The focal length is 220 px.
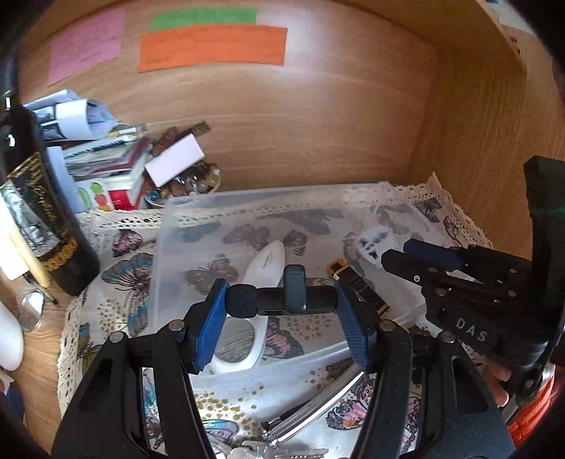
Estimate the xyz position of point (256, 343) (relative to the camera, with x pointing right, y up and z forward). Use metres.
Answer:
(-0.017, -0.076, 0.128)

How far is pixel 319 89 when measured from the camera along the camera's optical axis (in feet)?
0.926

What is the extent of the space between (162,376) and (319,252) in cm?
21.7

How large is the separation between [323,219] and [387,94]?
0.265m

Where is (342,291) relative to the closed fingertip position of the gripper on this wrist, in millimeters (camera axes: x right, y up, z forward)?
(30, 3, -29)

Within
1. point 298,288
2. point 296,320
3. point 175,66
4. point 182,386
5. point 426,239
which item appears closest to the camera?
point 182,386

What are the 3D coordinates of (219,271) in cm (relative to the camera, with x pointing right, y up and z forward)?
(-6.5, -4.4, 21.3)

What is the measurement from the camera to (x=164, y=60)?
0.625 feet

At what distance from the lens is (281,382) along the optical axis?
0.442 ft

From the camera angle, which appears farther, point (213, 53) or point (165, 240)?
point (213, 53)

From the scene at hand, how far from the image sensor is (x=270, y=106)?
28.4cm

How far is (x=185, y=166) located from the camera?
23.3cm

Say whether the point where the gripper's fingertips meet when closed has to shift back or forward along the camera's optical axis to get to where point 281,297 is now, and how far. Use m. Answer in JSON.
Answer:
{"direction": "back", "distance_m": 0.026}

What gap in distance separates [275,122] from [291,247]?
19.2 centimetres

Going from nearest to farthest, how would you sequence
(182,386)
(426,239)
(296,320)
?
1. (182,386)
2. (296,320)
3. (426,239)

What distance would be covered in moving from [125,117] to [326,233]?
33.2 centimetres

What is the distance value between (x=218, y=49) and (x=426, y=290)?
33.9cm

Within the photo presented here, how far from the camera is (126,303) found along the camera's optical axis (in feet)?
0.525

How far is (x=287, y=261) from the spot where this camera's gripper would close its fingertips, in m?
0.103

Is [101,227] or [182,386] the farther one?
[101,227]

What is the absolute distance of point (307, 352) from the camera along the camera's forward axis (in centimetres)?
15.7

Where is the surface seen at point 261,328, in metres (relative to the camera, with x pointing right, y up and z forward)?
(-0.015, -0.069, 0.139)

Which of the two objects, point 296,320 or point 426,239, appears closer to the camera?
point 296,320

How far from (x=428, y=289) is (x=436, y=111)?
1.323 feet

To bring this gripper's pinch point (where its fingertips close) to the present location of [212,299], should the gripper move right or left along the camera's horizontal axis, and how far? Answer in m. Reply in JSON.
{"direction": "left", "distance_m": 0.031}

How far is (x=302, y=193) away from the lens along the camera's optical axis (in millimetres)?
310

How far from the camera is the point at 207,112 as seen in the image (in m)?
0.263
